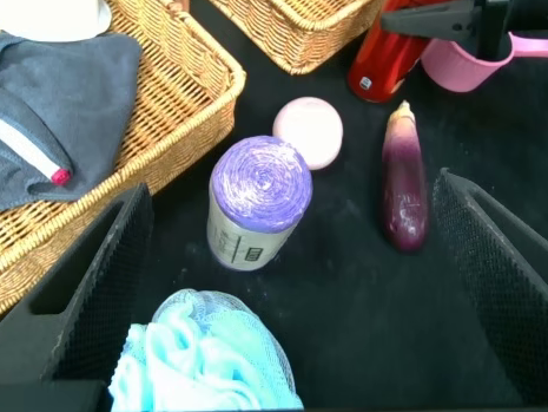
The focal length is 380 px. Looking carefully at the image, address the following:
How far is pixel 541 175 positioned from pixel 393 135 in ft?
0.653

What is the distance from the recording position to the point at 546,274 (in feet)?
0.274

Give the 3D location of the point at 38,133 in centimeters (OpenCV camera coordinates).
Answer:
(-18.4, -5.6, 28.8)

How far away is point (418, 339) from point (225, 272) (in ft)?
0.581

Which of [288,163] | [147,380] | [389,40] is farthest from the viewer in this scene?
[389,40]

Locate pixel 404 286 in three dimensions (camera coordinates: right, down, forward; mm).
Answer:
(118, 73, 349)

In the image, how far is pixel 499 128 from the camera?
0.451 metres

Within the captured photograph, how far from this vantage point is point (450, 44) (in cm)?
40.5

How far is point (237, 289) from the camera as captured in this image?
31.5 centimetres

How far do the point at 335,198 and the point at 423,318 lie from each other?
0.432 ft

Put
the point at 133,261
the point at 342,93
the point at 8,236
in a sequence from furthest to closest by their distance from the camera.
the point at 342,93 → the point at 8,236 → the point at 133,261

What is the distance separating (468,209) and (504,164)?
390mm

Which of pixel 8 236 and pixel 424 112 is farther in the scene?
pixel 424 112

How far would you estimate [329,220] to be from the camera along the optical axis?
14.00 inches

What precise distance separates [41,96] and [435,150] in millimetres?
384

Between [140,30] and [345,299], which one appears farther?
[140,30]

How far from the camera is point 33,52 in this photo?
1.035 ft

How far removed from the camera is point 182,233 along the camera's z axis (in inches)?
12.74

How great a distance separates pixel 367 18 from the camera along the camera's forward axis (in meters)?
0.428

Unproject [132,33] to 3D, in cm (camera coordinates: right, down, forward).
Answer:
(-14.2, -17.3, 37.4)

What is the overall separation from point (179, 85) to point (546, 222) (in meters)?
0.409

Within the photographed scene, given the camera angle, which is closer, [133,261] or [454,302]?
[133,261]

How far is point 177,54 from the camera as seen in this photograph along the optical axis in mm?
358
